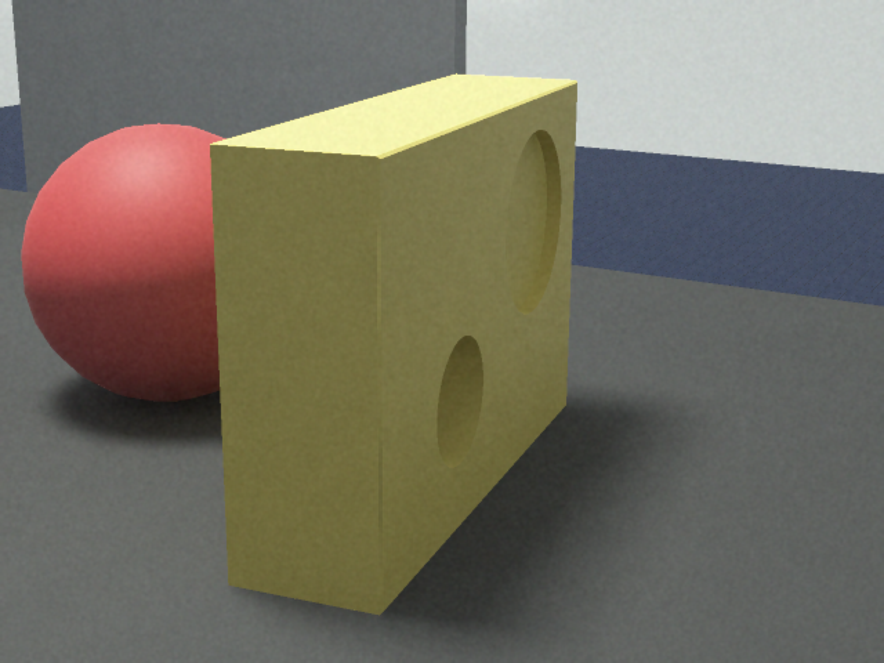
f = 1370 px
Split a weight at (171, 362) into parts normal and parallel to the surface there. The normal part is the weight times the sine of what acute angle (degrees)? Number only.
27
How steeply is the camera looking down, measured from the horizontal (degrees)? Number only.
17
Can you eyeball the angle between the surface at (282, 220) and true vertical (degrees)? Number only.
0
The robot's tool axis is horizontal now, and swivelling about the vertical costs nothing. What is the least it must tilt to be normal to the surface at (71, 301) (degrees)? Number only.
0
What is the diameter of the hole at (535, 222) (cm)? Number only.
4
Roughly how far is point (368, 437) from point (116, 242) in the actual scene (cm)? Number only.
10
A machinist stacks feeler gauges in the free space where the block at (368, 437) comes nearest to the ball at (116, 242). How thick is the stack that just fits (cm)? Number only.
3
